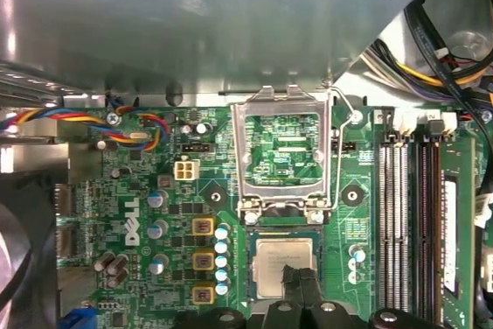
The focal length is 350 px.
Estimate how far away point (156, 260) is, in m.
0.18
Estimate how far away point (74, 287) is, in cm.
16.9
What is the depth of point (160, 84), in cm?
16.7
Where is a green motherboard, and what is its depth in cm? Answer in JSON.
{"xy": [156, 220], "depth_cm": 19.0}
